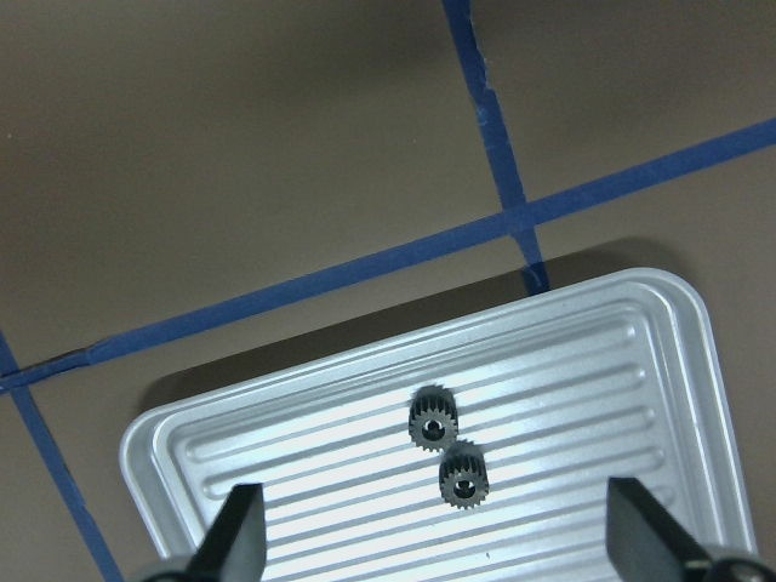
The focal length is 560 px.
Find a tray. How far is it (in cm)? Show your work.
Position in the image: (680, 315)
Endpoints: (146, 530), (728, 404)
Apparent span = √((728 - 146)² + (530 - 404)²) = 595 px
True span ≈ 26.0 cm
Depth = focal length × true span / apparent span = 560 × 26.0 / 595 = 24.5 cm
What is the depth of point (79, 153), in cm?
23.6
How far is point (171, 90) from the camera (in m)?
0.228
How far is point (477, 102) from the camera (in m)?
0.222
